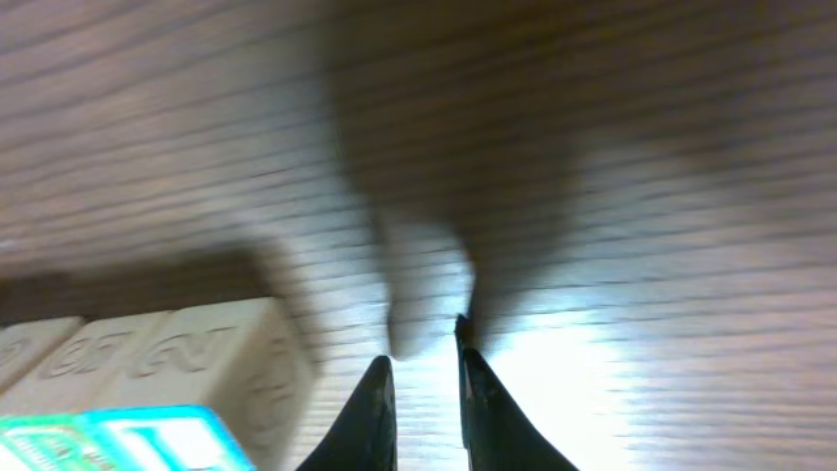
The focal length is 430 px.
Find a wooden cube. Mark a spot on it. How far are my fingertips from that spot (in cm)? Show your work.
Where the fingertips would meet: pixel (413, 389), depth ≈ 9.5 cm
Wooden cube: pixel (222, 361), depth ≈ 8.2 cm
Ahead = object depth - fingertip depth = 8.2 - 9.5 = -1.3 cm
Right of the fingertips ≈ -3.7 cm
Down from the fingertips ≈ -1.0 cm
Distance = √(ahead² + right² + down²) = √((-1.3)² + (-3.7)² + (-1.0)²) = 4.0 cm
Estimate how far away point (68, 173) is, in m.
0.09
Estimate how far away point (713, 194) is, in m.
0.07
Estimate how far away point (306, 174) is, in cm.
8.1
